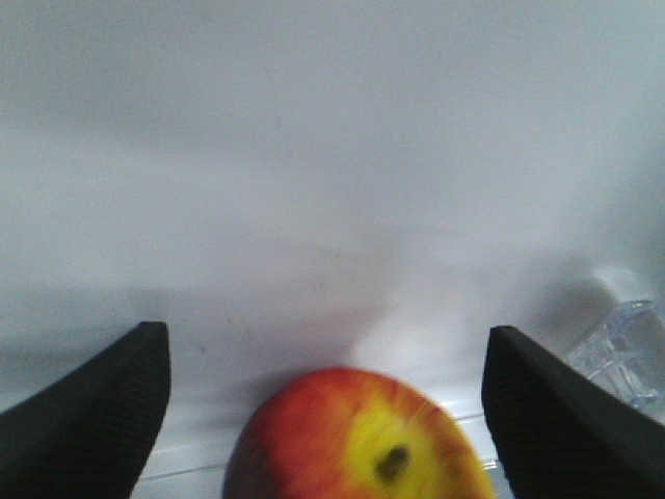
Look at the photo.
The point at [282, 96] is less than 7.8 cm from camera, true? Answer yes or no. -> No
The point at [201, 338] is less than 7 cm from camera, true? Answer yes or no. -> No
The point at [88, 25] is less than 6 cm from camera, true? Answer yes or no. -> No
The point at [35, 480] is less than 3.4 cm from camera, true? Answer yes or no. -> No
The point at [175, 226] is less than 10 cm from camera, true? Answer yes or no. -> No
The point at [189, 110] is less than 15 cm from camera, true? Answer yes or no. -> Yes
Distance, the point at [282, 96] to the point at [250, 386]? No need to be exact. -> approx 11 cm
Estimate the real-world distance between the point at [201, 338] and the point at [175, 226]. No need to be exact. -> Estimated: 5 cm.
